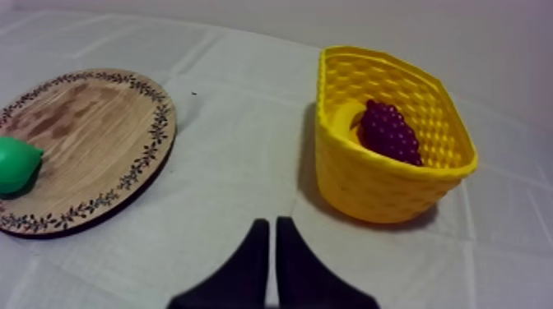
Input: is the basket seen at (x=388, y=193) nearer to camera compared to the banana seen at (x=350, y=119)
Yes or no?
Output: Yes
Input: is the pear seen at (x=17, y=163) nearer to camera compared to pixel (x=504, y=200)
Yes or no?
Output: Yes
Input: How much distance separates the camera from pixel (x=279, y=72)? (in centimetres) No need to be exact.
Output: 52 cm
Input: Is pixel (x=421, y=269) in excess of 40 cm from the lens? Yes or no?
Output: No
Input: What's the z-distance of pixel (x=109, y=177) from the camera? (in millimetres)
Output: 306 mm
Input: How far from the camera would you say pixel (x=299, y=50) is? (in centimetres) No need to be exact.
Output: 59 cm
